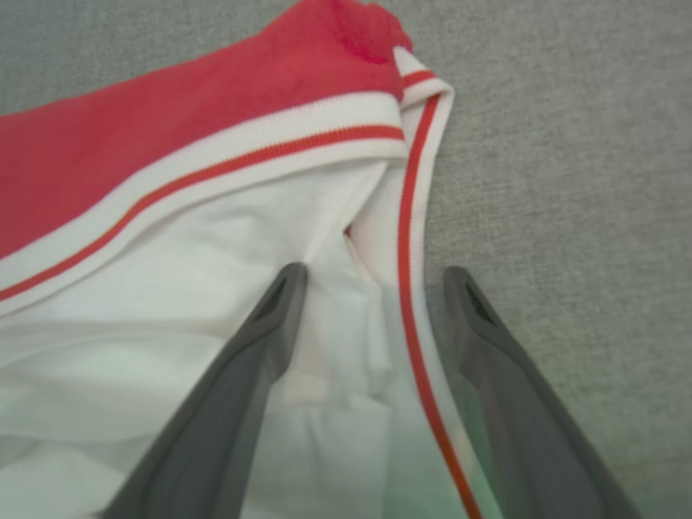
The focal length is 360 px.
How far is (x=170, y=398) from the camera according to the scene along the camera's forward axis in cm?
10.3

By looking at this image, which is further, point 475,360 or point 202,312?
point 202,312

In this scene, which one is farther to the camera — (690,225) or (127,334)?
(127,334)

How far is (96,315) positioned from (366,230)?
3.44 inches

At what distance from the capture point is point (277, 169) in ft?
0.311

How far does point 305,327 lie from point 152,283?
1.91 inches

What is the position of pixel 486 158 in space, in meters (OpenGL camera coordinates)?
(0.041, 0.029, -0.099)

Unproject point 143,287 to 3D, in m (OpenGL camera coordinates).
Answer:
(-0.060, -0.008, -0.111)

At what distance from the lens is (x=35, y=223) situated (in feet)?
0.394

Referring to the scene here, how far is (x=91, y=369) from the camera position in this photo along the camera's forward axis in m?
0.111

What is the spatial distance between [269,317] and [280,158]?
0.136 ft

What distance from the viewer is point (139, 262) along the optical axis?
11.1 cm

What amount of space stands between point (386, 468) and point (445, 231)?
66 mm

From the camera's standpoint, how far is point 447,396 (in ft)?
0.299

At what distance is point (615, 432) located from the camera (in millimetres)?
83

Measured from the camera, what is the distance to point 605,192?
0.298ft

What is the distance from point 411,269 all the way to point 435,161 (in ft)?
0.107

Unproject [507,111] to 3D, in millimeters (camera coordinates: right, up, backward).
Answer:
(48, 44, -100)

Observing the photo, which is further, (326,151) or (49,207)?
(49,207)

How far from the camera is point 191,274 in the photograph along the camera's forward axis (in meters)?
0.108
